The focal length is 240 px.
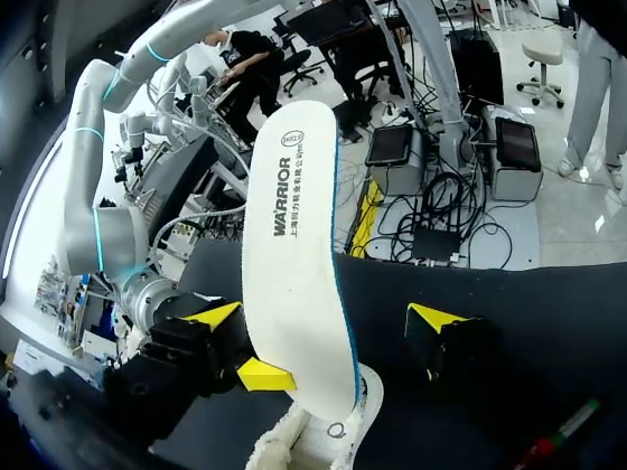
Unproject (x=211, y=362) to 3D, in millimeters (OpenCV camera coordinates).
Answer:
(-40, 49, 75)

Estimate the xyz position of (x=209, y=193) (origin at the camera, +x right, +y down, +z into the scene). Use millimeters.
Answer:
(-893, -351, 1874)

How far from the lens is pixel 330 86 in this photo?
242.6cm

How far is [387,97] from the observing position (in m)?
1.71

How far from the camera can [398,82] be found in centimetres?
159.7

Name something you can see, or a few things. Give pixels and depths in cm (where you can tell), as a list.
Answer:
- insole [325, 319]: 12.9 cm
- thin red-and-green stick [549, 448]

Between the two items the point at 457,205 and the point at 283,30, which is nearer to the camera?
the point at 457,205

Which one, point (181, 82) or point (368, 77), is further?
point (368, 77)

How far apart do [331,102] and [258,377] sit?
254.9cm

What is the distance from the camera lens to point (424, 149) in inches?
38.34

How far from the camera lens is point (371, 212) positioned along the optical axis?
3.907 feet

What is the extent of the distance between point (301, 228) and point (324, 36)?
1542 mm

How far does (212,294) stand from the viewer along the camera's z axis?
0.45 m

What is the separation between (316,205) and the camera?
0.437 feet

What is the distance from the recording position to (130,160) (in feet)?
3.12

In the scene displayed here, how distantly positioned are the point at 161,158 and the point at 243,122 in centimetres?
192.6

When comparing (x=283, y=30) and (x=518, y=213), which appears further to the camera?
(x=283, y=30)

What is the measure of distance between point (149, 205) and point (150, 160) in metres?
2.74
